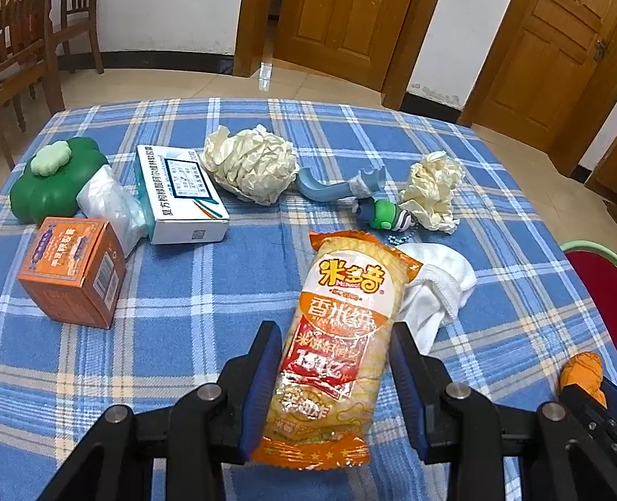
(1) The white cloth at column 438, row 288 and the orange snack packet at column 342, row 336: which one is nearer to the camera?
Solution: orange snack packet
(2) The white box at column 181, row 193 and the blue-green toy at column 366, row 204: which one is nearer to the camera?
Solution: white box
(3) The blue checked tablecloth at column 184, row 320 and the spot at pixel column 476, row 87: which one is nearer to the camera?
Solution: blue checked tablecloth at column 184, row 320
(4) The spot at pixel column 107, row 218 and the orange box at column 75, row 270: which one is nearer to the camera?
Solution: orange box at column 75, row 270
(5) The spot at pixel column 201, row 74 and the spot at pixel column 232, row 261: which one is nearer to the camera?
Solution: spot at pixel column 232, row 261
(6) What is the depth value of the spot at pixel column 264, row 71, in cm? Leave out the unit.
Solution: 174.5
